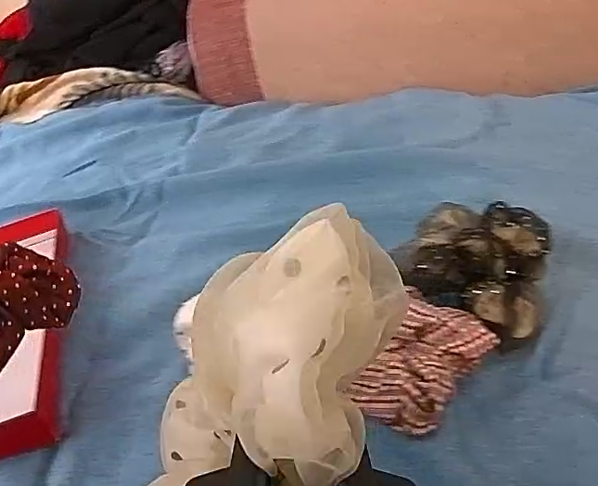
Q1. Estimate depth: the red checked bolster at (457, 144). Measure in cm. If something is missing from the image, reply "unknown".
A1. unknown

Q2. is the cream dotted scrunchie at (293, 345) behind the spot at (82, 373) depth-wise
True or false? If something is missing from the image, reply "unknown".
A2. False

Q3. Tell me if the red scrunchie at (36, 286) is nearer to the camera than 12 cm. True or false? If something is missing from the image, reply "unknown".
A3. False

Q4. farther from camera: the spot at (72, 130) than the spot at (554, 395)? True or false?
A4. True

